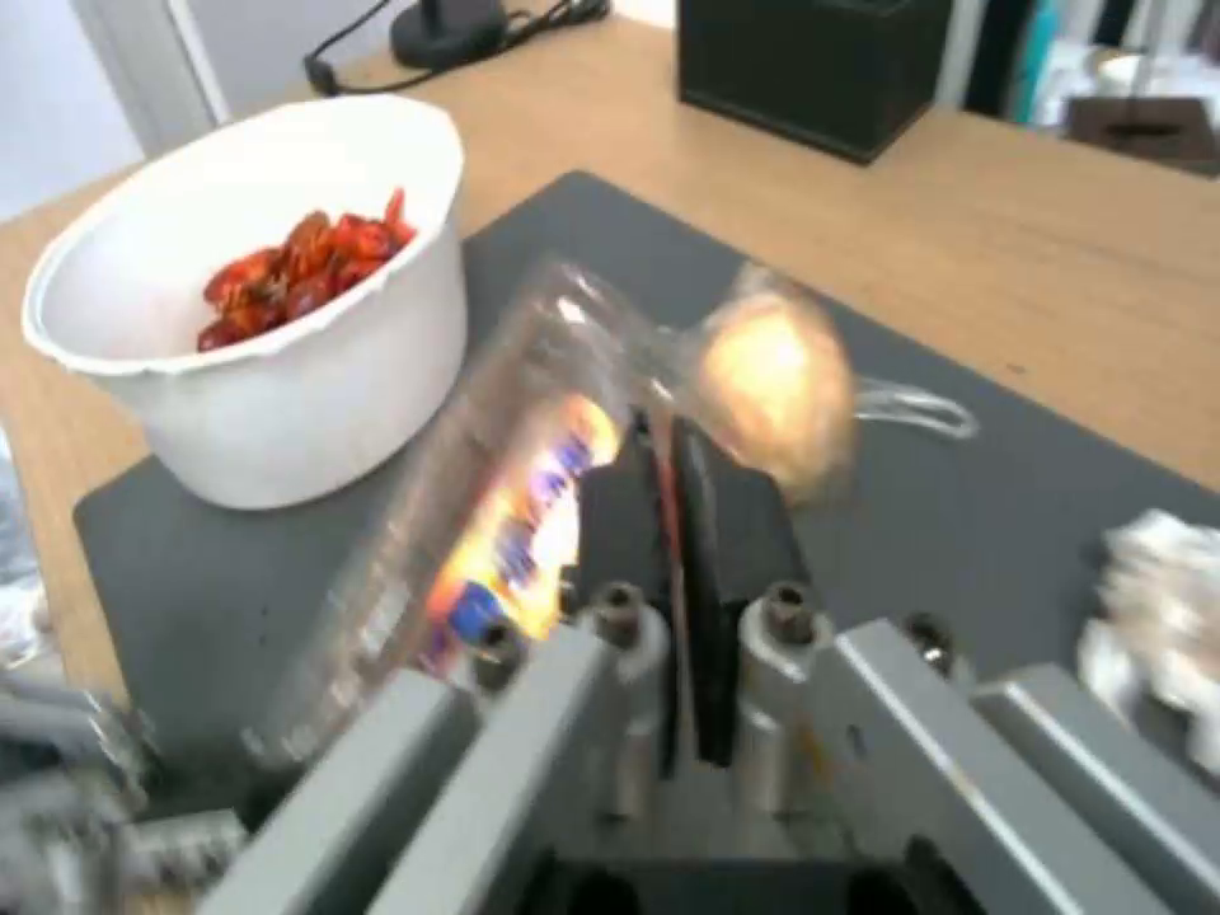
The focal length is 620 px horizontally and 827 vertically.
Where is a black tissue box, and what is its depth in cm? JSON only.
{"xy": [833, 74], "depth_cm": 47.1}
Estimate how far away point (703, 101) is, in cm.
57.0
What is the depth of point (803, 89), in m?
0.49
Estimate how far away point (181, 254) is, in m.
0.39
